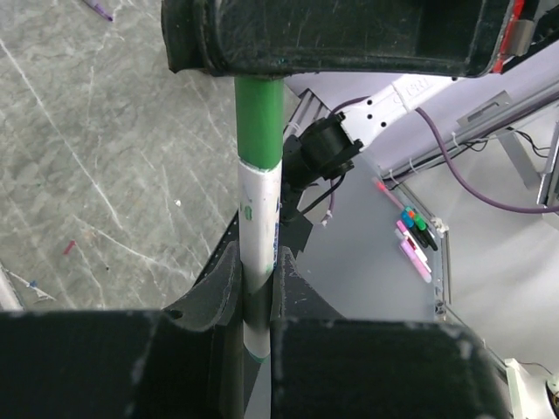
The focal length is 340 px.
larger camera distance the surface at (393,50) or the surface at (212,135): the surface at (212,135)
the surface at (345,137) or the surface at (250,252) nearer camera: the surface at (250,252)
depth at the surface at (83,262): 0.34 metres
the surface at (513,326) camera range: 1.23 metres
